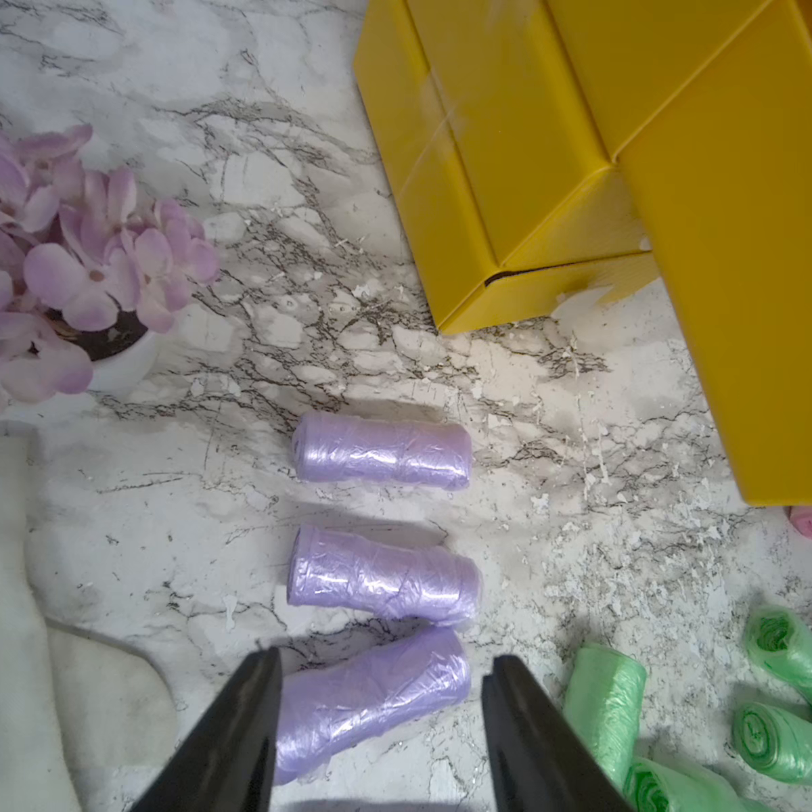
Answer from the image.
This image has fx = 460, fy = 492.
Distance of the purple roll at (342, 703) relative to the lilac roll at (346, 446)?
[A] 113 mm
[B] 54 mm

A

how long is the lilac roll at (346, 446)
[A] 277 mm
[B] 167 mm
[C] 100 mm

C

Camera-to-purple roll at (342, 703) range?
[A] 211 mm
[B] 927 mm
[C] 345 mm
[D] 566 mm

A

